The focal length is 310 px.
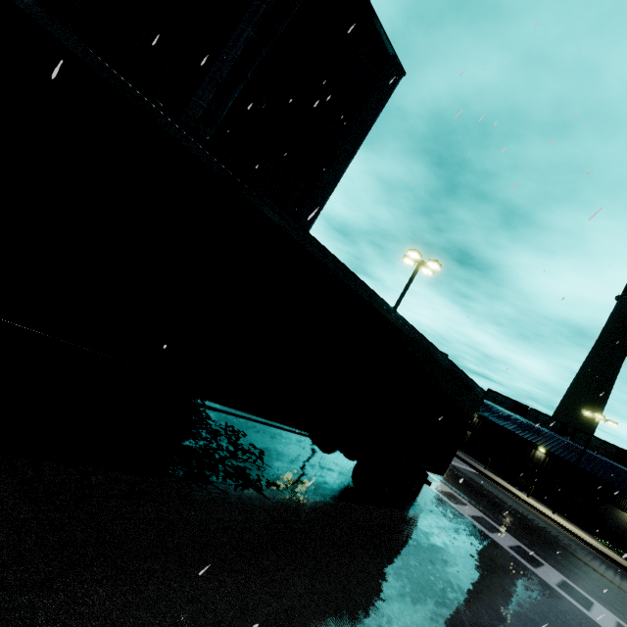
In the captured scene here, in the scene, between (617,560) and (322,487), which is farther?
(617,560)

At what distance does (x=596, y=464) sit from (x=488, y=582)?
42566mm

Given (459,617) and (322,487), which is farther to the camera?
(322,487)

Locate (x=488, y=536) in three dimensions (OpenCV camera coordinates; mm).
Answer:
(5931, 7559, 10633)

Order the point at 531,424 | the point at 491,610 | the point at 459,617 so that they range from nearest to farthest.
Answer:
the point at 459,617, the point at 491,610, the point at 531,424

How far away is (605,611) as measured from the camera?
32.7ft

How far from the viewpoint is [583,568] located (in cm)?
1438

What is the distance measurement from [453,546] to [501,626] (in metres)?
2.42

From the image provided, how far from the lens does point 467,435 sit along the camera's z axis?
48.9 m

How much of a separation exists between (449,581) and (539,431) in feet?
154

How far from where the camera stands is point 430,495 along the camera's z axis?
1152 centimetres

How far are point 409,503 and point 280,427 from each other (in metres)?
4.48

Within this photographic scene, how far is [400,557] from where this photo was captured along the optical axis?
5891 mm

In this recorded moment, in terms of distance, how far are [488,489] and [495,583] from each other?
702 inches

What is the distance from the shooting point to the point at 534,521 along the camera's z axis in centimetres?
1964

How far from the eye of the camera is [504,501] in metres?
20.8

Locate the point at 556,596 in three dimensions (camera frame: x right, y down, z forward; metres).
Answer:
(6.81, 7.91, 8.77)

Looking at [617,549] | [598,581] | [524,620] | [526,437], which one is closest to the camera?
[524,620]

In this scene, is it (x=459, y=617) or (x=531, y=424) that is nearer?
(x=459, y=617)

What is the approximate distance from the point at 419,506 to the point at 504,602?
302 centimetres

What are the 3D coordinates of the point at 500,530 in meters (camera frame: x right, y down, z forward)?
(7.37, 8.57, 12.38)

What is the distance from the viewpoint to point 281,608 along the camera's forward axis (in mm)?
3398

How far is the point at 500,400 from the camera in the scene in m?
50.9
